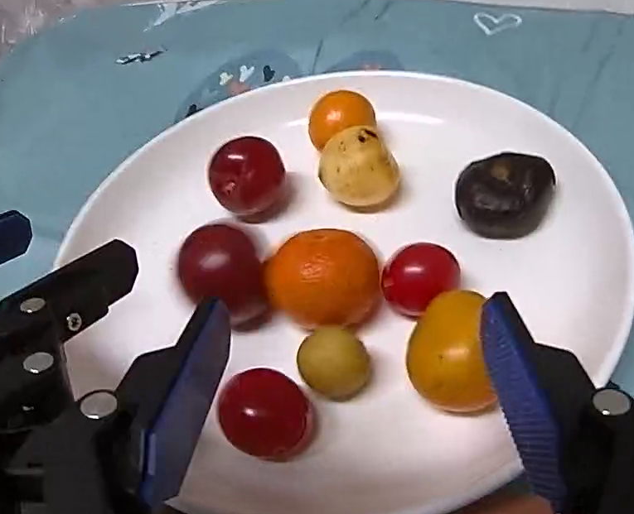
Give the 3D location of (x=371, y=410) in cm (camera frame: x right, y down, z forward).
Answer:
(1.9, 5.7, 18.1)

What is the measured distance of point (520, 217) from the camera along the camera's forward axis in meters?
0.209

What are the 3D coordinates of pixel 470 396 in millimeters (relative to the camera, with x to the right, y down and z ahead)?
(48, 46, 155)

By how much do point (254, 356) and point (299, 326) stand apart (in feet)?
0.075

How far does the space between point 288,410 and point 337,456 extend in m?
0.028

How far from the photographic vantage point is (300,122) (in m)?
0.294

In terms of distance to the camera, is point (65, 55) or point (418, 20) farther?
point (65, 55)

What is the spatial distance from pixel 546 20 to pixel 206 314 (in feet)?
1.297

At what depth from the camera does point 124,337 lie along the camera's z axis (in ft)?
0.713

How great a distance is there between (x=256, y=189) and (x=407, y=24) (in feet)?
0.816

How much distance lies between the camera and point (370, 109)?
0.263 m

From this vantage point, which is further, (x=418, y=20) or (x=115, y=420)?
(x=418, y=20)

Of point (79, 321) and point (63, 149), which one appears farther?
point (63, 149)

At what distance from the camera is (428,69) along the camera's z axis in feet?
1.098

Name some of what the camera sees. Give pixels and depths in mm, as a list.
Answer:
- dark red plum [222, 270]: 196 mm
- white oval plate [573, 165]: 214 mm
- small yellow-green fruit [334, 361]: 174 mm

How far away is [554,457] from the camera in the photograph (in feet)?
0.233

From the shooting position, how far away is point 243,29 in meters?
0.428

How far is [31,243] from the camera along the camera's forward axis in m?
0.286
